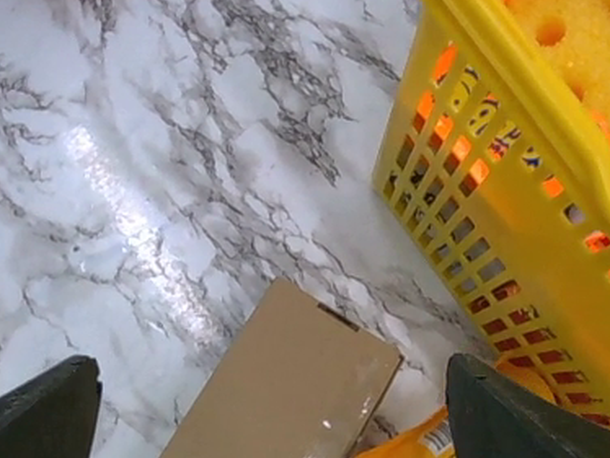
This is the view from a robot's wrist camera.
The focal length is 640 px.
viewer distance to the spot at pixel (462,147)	34.3 cm
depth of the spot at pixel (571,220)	29.1 cm
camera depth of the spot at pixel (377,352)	39.6 cm
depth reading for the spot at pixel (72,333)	42.1 cm
